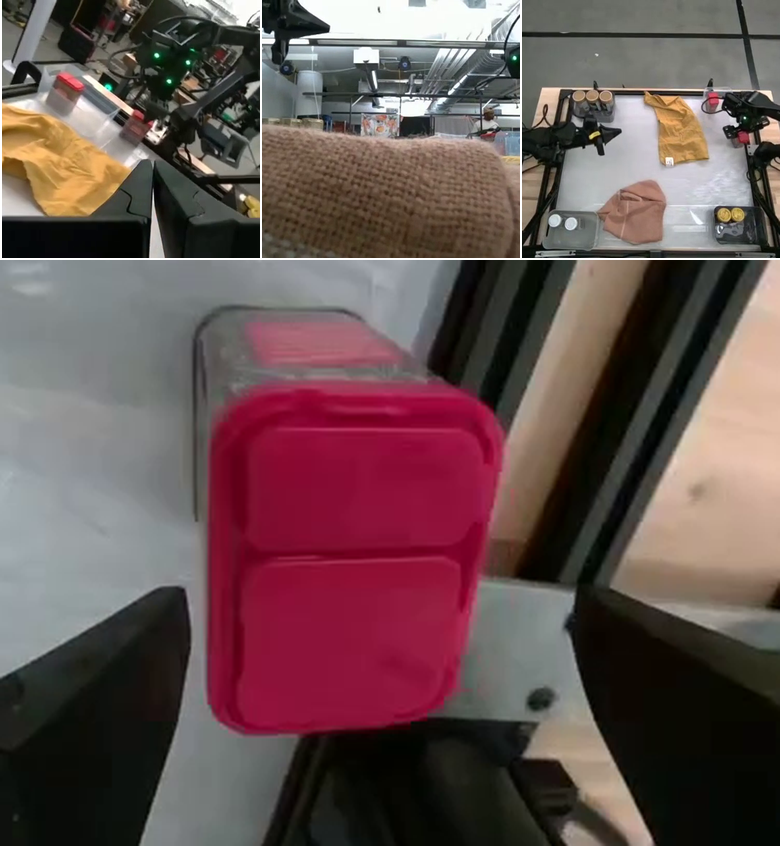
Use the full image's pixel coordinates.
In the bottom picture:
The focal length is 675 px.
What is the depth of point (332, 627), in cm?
11.7
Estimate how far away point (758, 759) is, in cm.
6.7
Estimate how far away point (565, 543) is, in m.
0.21
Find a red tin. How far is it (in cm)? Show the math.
Position in the image: (342, 517)
Opposite edges: (206, 521), (488, 521)
Span in the image = 488 - 206 = 282 px
Actual span ≈ 4.7 cm
Distance from the camera = focal length × actual span / span in the image = 675 × 4.7 / 282 = 11.2 cm
